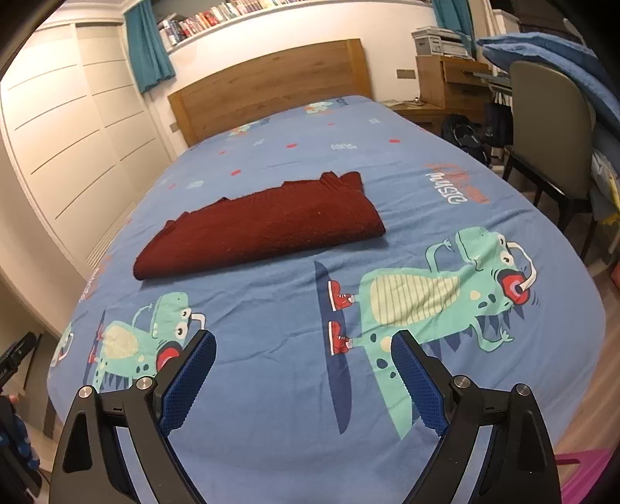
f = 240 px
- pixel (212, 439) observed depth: 22.4 centimeters
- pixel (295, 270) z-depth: 37.5 centimeters
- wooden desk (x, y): (449, 81)
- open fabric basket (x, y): no open fabric basket in view
